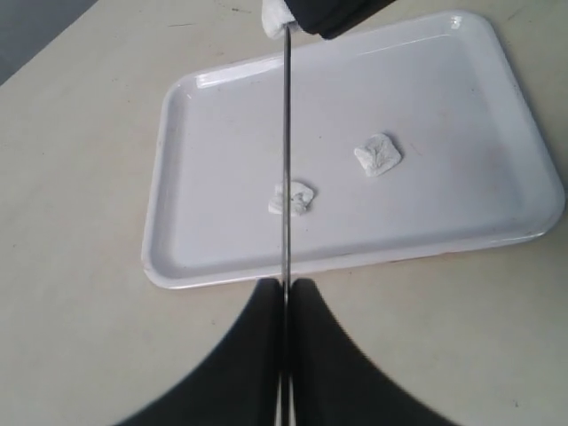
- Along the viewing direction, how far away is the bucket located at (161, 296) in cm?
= Can't see any bucket.
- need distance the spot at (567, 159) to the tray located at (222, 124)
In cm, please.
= 23.5
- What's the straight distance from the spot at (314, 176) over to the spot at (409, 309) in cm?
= 10.6
